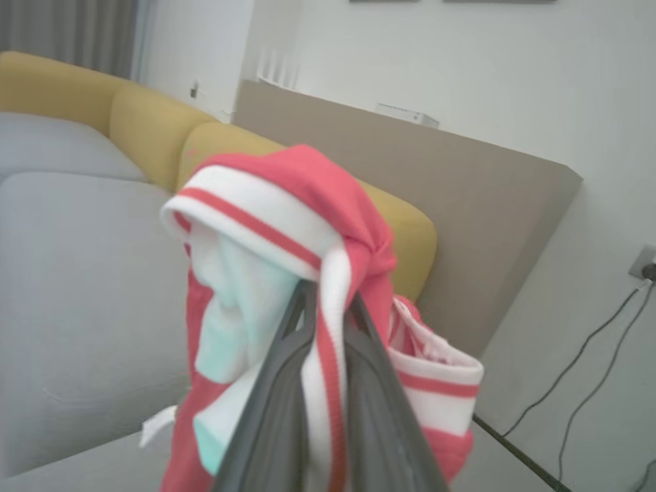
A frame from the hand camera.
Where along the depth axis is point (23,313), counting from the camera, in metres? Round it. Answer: 0.57 metres
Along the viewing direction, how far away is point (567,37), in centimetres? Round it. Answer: 98 centimetres
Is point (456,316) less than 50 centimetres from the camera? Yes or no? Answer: no
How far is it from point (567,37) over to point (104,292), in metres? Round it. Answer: 1.40 metres
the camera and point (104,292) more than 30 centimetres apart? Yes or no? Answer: yes
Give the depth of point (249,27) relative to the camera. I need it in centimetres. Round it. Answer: 164 centimetres
